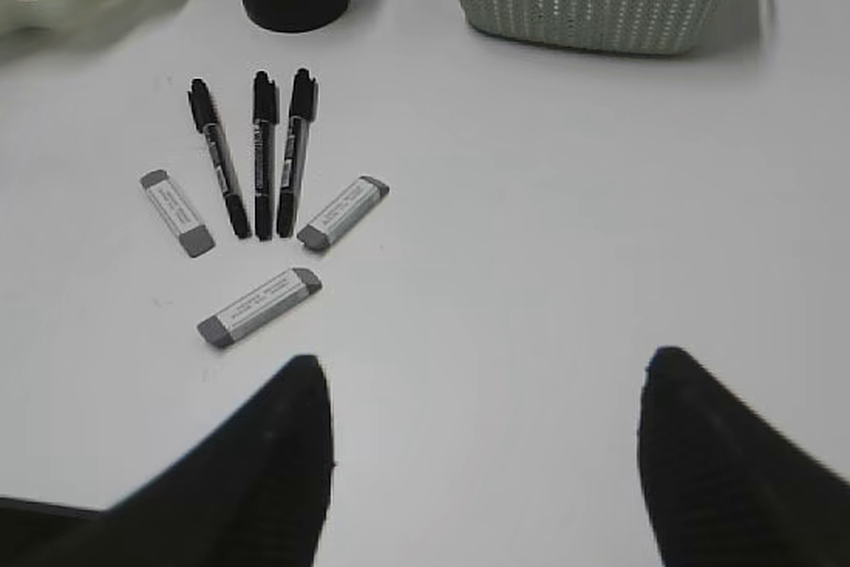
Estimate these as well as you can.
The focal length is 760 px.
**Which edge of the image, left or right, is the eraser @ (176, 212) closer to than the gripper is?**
Left.

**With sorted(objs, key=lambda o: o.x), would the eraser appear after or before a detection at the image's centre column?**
Before.

